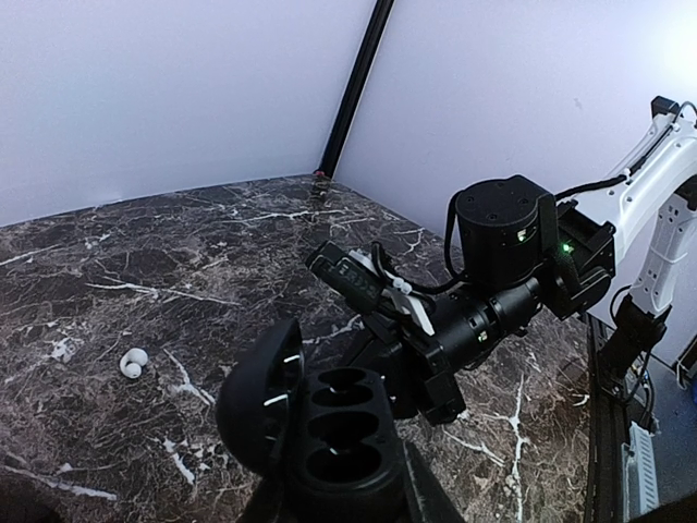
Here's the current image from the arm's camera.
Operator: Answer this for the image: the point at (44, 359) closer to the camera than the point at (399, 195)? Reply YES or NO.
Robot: YES
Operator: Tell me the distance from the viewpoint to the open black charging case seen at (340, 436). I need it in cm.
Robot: 8.3
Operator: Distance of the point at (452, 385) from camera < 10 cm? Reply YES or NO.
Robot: NO
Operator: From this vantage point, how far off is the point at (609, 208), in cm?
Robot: 26.5
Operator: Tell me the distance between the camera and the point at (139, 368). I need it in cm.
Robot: 26.4
